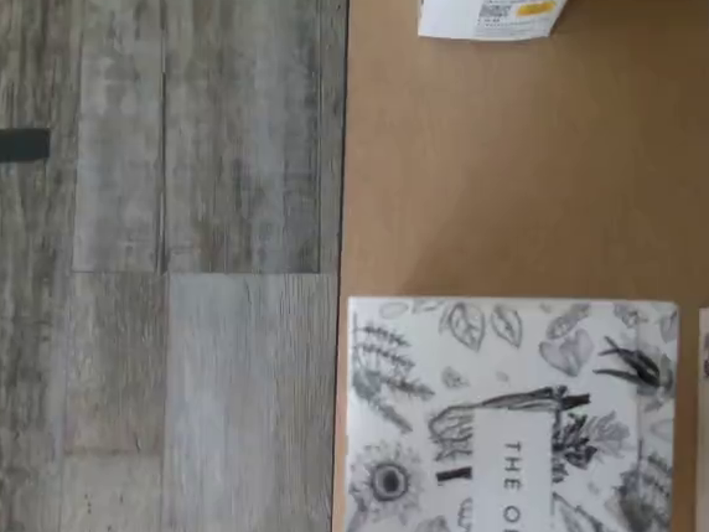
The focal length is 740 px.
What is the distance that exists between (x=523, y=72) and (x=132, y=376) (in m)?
0.252

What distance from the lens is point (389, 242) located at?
32.9 cm

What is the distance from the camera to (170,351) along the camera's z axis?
0.403 m

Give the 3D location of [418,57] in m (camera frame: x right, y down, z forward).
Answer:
(0.029, -0.093, 0.335)

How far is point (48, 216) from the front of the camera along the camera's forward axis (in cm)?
41.2

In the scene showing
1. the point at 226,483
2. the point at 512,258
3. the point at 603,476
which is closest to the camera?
the point at 603,476

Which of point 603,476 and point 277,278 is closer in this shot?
point 603,476

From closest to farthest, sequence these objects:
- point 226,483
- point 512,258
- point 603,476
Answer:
point 603,476, point 512,258, point 226,483

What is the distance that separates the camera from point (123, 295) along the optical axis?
40.6cm

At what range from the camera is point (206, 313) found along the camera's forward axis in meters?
0.404

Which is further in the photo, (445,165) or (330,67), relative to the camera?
(330,67)

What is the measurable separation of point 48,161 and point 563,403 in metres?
0.355

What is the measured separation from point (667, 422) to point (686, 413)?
19.6cm

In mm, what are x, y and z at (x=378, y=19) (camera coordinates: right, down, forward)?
(11, -111, 338)

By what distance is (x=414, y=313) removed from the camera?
0.145 m

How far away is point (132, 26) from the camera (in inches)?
16.55

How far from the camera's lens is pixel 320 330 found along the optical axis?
1.314 ft

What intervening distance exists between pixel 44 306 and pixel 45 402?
5.1 centimetres

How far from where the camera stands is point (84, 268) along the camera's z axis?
1.338 feet

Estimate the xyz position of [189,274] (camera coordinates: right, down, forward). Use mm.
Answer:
(-90, 5, 406)

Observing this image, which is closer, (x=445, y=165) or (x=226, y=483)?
(x=445, y=165)

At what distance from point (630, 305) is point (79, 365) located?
33.1cm

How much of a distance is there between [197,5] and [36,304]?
0.186m
